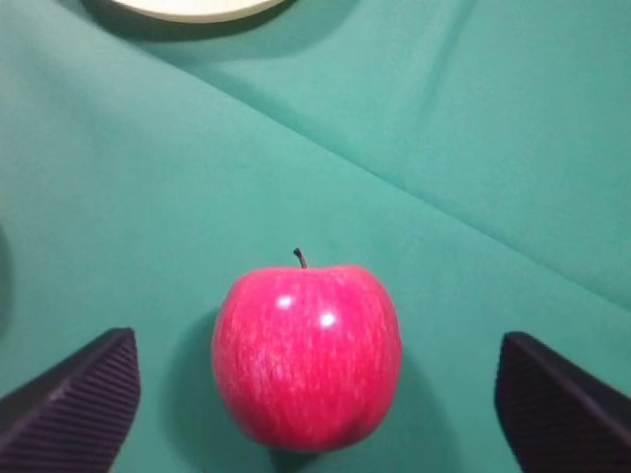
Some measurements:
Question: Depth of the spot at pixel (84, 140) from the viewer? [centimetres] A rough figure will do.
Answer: About 27 centimetres from the camera.

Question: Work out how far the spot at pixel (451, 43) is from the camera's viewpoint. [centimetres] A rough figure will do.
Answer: Looks like 28 centimetres.

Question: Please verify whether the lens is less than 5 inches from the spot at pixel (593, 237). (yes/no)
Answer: no

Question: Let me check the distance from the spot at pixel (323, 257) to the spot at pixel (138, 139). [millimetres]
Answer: My estimate is 120 millimetres.

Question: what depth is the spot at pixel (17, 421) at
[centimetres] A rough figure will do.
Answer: It's 8 centimetres away.

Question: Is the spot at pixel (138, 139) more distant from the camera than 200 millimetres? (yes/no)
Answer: yes

